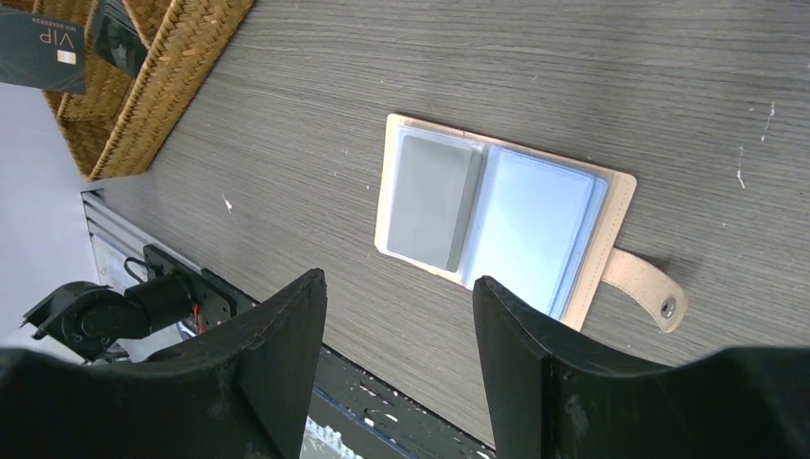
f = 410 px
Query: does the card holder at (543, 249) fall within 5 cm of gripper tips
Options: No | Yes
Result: No
